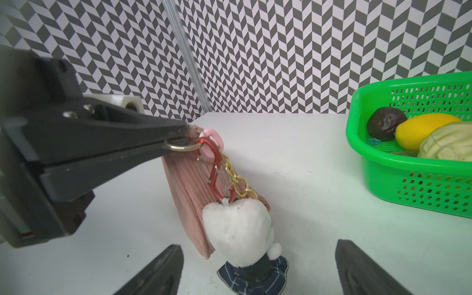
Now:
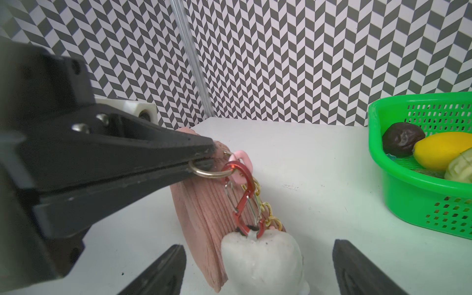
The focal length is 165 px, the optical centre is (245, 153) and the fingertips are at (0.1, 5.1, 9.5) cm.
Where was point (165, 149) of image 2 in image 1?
[141, 129]
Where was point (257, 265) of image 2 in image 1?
[229, 225]
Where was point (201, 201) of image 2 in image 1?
[183, 177]
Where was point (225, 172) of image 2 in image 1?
[194, 146]
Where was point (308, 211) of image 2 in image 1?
[295, 195]
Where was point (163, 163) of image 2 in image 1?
[141, 141]
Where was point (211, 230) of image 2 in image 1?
[194, 201]
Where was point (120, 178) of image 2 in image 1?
[106, 153]
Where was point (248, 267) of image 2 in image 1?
[222, 227]
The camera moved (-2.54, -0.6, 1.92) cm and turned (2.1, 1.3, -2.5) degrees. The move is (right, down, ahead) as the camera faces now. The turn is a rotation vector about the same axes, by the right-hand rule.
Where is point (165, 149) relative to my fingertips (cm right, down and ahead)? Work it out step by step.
Match in image 1: (141, 129)
Lens distortion: small
Corrected for the turn = (141, 129) rotated by (-2.1, -1.3, 2.5) degrees = (137, 130)
Parallax in x = 137 − 165 = -28 px
Pixels from centre = 137 − 245 = -108 px
Depth = (focal length × move right − pixels from centre × move ahead) ÷ parallax = (165 × (-2.54) − (-108) × 1.92) ÷ (-28) = (-419.1 − (-207.36)) ÷ (-28) = -211.74 ÷ (-28) = 7.6 cm
Right of the camera = (x − centre x) × depth ÷ focal length = (165 − 245) × 7.6 ÷ 165 = -3.7 cm
Down from the camera = (y − centre y) × depth ÷ focal length = (149 − 153) × 7.6 ÷ 165 = -0.2 cm
Offset = (right, down, depth) − fingertips = (-3.7, -0.2, 7.6) − (0.1, 5.1, 9.5) = (-3.8, -5.3, -1.9) cm
Between the fingers? no
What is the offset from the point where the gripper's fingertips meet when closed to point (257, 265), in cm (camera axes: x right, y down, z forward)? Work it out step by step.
Match in image 1: (229, 225)
Lens distortion: small
Corrected for the turn = (229, 225) rotated by (-2.1, -1.3, 2.5) degrees = (222, 232)
Parallax in x = 222 − 257 = -35 px
Pixels from centre = 222 − 245 = -23 px
Depth = (focal length × move right − pixels from centre × move ahead) ÷ parallax = (165 × (-2.54) − (-23) × 1.92) ÷ (-35) = (-419.1 − (-44.16)) ÷ (-35) = -374.94 ÷ (-35) = 10.7 cm
Right of the camera ≈ 0.7 cm
Down from the camera ≈ 6.8 cm
Offset = (right, down, depth) − fingertips = (0.7, 6.8, 10.7) − (0.1, 5.1, 9.5) = (0.6, 1.7, 1.2) cm
Between the fingers? no
